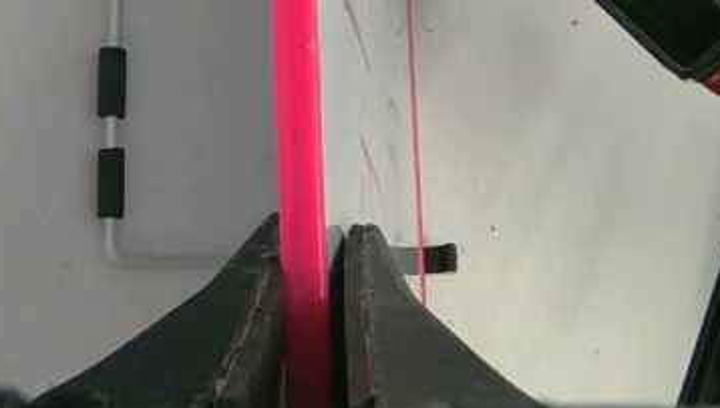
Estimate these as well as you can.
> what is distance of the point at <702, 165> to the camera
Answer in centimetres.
It's about 64.5 cm away.
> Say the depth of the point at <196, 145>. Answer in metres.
0.351 m.
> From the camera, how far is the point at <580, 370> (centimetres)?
51.9 cm from the camera.
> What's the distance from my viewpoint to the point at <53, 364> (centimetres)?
30.6 cm from the camera.
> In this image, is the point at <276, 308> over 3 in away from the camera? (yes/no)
Yes.
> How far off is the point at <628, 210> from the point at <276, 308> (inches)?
My estimate is 19.7 in.
